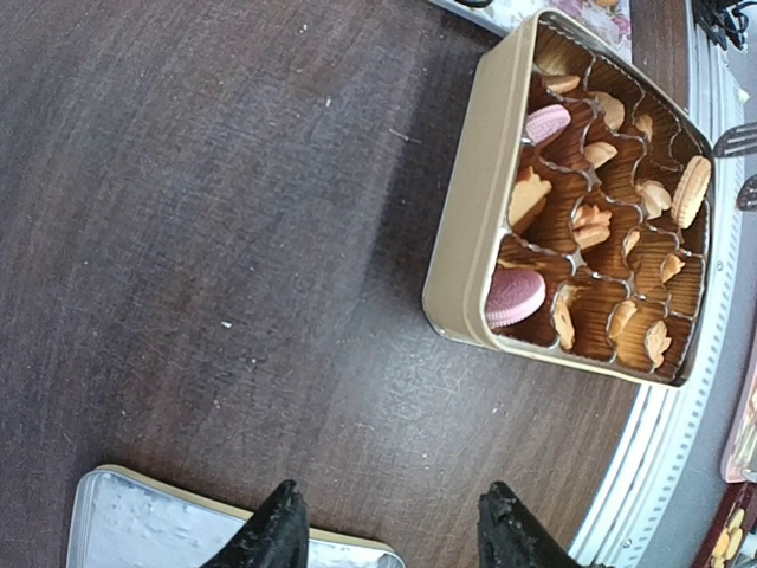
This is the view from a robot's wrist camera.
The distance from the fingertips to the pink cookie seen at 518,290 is 11.7 cm.
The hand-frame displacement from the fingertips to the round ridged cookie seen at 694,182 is 18.7 cm to the right, 7.2 cm up and 14.0 cm forward.
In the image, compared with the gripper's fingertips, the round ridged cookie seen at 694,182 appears higher.
